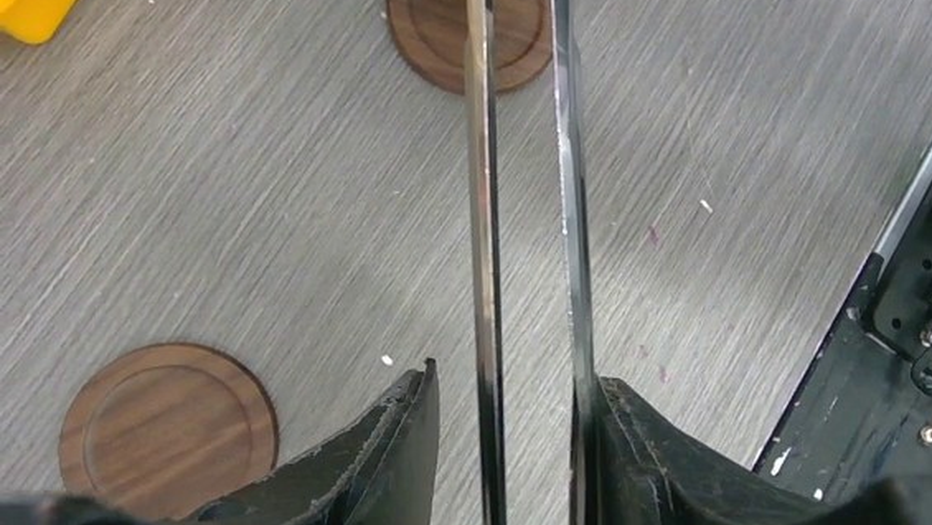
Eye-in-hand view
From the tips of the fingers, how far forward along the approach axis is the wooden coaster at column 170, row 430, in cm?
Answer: roughly 6.1cm
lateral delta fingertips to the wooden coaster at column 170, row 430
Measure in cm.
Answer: 15.5cm to the left
